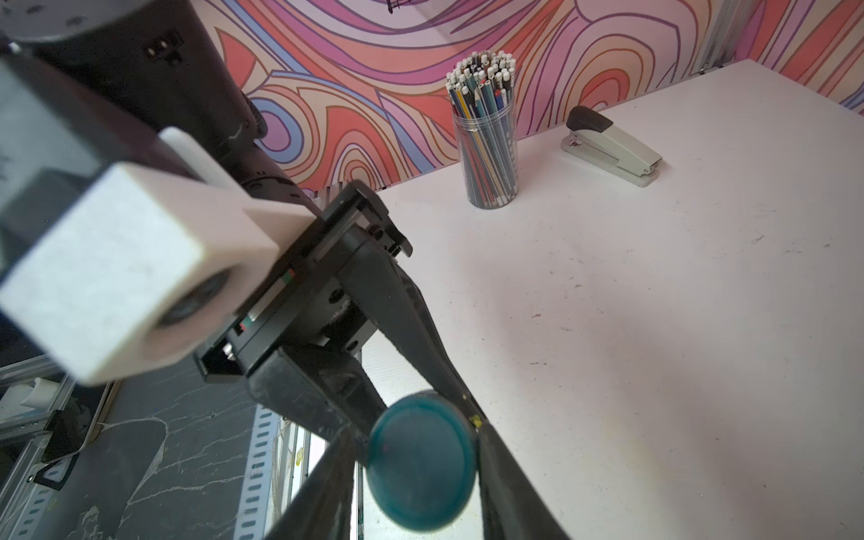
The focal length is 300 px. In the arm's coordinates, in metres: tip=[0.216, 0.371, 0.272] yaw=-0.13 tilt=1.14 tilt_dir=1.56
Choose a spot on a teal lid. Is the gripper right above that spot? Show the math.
Teal lid: pixel (421, 462)
Going straight down, the gripper lands at: (419, 442)
Error right in the image ≈ 0.002 m
Error up in the image ≈ -0.006 m
Image right, in the arm's axes = (cos(yaw), sin(yaw)) = (cos(-0.13), sin(-0.13)) = (0.992, -0.130)
Image up, in the arm's axes = (-sin(yaw), cos(yaw)) = (0.130, 0.992)
Move = error right × image right + error up × image up = 0.002 × (0.992, -0.130) + (-0.006) × (0.130, 0.992) = (0.001, -0.006) m
Target = tip + move = (0.216, 0.371) + (0.001, -0.006) = (0.217, 0.365) m
Length of the move = √(0.001² + (-0.006)²) = 0.006 m
Lined up (within 0.02 m)? 0.006 < 0.02, so yes
